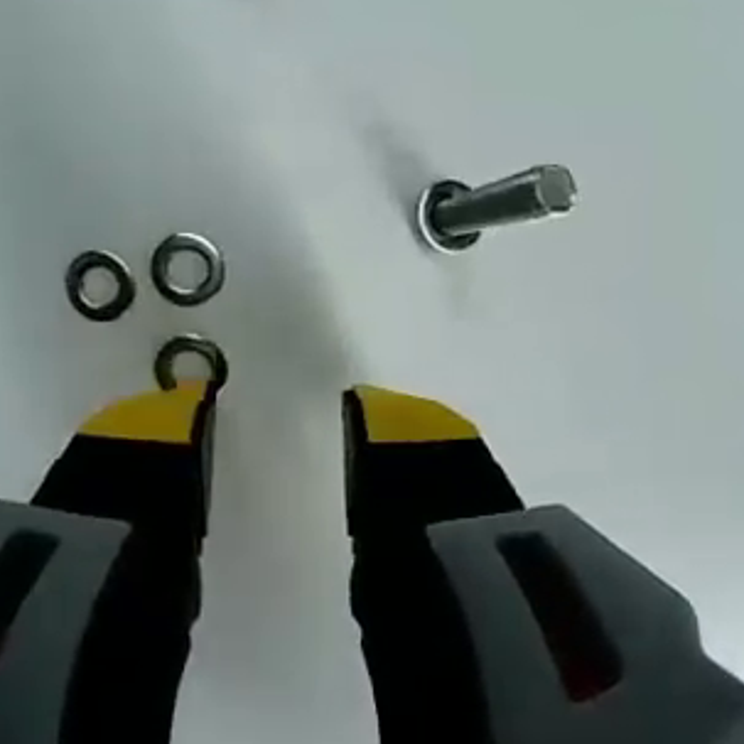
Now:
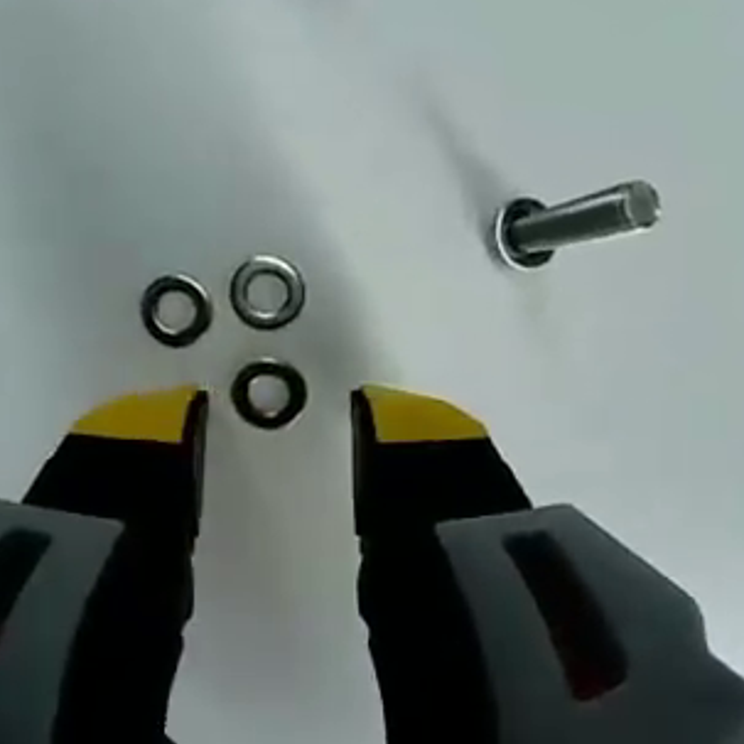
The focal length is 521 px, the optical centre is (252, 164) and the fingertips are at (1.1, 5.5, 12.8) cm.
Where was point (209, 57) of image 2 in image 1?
[137, 36]
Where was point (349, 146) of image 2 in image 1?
[274, 125]
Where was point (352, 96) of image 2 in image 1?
[277, 76]
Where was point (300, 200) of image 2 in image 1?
[232, 180]
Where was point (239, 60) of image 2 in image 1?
[166, 39]
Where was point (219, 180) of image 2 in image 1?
[143, 157]
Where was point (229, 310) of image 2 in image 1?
[151, 286]
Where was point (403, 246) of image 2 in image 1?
[326, 226]
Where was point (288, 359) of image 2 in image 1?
[209, 336]
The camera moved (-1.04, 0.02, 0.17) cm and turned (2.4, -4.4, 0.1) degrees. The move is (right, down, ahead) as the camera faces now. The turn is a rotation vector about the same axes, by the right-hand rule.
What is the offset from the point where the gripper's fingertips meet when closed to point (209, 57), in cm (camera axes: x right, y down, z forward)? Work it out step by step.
Match in image 1: (137, 36)
Lens distortion: too large to triangulate
Depth by eye ≈ 15.3 cm
Right of the camera = (x − centre x) × depth ÷ focal length = (209 − 252) × 15.3 ÷ 521 = -1.3 cm
Down from the camera = (y − centre y) × depth ÷ focal length = (57 − 164) × 15.3 ÷ 521 = -3.1 cm
From the fingertips = (right, down, depth) − fingertips = (-1.3, -3.1, 15.3) − (1.1, 5.5, 12.8) = (-2.4, -8.6, 2.5) cm
If I closed now, would that point be between the fingertips? no
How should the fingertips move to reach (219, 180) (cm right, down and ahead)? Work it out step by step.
Match in image 1: (143, 157)
Lens distortion: small
Without the rotation = (143, 157) rotated by (-2.4, 4.4, -0.1) degrees = (184, 179)
Parallax in x = 184 − 219 = -35 px
Pixels from centre = 184 − 252 = -68 px
Depth = (focal length × move right − pixels from centre × move ahead) ÷ parallax = (521 × (-1.04) − (-68) × 0.17) ÷ (-35) = (-541.84 − (-11.56)) ÷ (-35) = -530.28 ÷ (-35) = 15.2 cm
Right of the camera = (x − centre x) × depth ÷ focal length = (219 − 252) × 15.2 ÷ 521 = -1.0 cm
Down from the camera = (y − centre y) × depth ÷ focal length = (180 − 164) × 15.2 ÷ 521 = 0.5 cm
From the fingertips = (right, down, depth) − fingertips = (-1.0, 0.5, 15.2) − (1.1, 5.5, 12.8) = (-2.1, -5.0, 2.4) cm
If I closed now, would that point be between the fingertips? no
